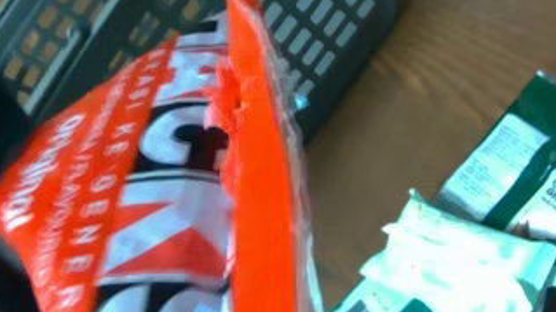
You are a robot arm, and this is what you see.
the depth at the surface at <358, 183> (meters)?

~0.545 meters

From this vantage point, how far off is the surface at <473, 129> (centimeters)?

~48.1 centimeters

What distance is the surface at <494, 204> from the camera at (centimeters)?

~42.8 centimeters

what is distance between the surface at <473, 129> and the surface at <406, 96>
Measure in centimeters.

~8.6 centimeters

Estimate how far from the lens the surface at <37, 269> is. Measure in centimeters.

~9.0 centimeters

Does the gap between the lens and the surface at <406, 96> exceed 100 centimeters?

no

